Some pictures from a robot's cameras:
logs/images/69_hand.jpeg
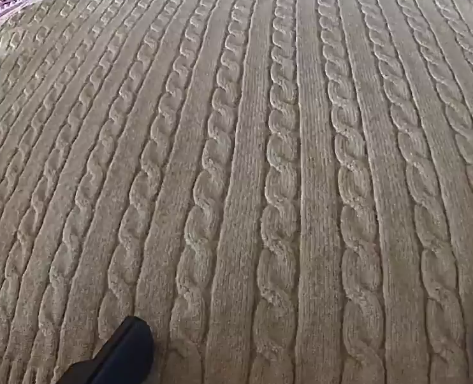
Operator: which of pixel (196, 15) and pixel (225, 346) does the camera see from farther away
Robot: Pixel (196, 15)
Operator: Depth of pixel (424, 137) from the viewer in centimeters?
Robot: About 13.7 centimeters
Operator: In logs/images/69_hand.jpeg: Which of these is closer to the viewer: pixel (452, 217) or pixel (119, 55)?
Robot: Pixel (452, 217)
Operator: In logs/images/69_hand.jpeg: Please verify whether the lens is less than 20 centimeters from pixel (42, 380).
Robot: Yes
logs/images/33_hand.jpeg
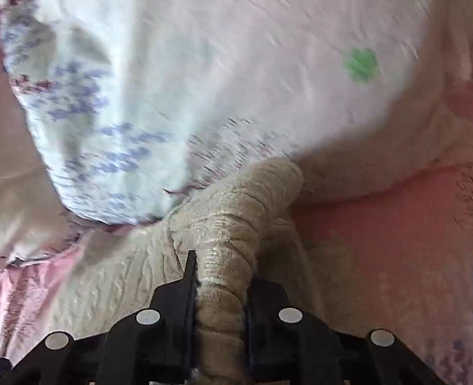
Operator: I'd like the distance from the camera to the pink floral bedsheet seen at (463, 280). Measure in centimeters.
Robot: About 16.2 centimeters
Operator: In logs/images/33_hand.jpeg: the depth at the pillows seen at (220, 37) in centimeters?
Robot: About 16.1 centimeters
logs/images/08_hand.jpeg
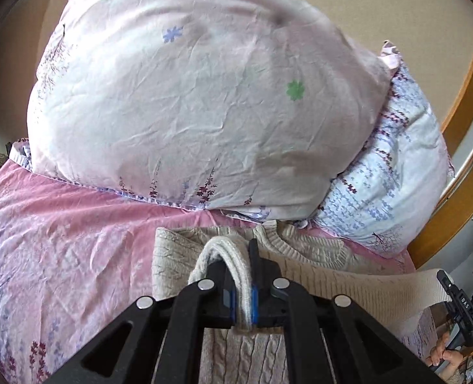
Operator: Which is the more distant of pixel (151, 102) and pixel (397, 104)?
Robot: Pixel (397, 104)
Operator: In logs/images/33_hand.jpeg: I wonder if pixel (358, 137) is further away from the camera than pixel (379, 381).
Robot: Yes
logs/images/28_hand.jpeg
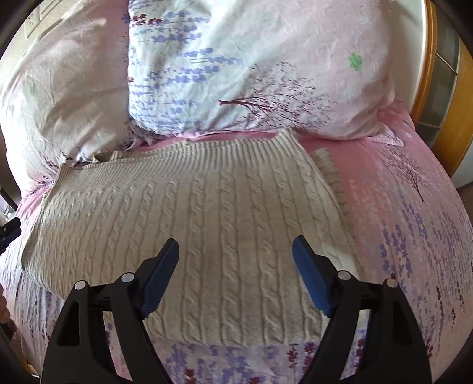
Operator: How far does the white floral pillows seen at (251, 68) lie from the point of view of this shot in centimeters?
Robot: About 15.8 centimeters
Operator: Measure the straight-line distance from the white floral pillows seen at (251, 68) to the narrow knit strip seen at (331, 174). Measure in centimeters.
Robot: About 13.7 centimeters
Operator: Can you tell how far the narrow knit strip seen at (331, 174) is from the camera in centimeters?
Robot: About 16.2 centimeters
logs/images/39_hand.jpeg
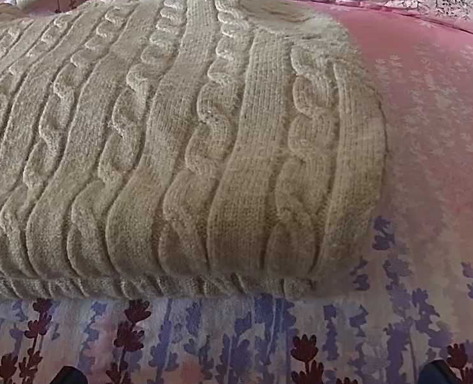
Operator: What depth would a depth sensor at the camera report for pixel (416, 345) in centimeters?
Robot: About 10.6 centimeters
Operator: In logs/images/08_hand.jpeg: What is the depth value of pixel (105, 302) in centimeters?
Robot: About 14.5 centimeters
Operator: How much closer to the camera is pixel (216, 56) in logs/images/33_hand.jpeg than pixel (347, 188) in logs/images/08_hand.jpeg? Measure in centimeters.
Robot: 13.0 centimeters
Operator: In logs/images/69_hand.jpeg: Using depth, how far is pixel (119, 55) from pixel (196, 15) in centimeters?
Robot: About 5.7 centimeters
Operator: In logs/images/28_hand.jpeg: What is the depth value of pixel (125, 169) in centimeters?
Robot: About 22.0 centimeters
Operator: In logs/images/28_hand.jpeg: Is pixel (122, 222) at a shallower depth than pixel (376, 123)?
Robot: Yes
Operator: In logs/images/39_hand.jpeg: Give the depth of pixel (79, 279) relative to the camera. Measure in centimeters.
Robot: About 10.4 centimeters
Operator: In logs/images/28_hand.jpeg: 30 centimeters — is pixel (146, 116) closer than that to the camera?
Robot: Yes
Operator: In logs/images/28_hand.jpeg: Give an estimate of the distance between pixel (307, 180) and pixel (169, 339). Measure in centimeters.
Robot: About 17.6 centimeters
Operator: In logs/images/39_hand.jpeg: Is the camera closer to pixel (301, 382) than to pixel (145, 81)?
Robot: Yes
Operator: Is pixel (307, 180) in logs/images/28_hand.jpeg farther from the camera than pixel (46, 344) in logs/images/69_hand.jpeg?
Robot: Yes
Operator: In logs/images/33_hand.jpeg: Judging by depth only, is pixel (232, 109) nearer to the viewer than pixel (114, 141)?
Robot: Yes
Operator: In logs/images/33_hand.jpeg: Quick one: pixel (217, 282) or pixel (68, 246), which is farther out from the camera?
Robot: Pixel (68, 246)
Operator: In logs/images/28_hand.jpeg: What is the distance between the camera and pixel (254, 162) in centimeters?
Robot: About 19.4 centimeters
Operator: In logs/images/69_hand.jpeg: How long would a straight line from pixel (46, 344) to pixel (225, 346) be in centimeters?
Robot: About 6.2 centimeters
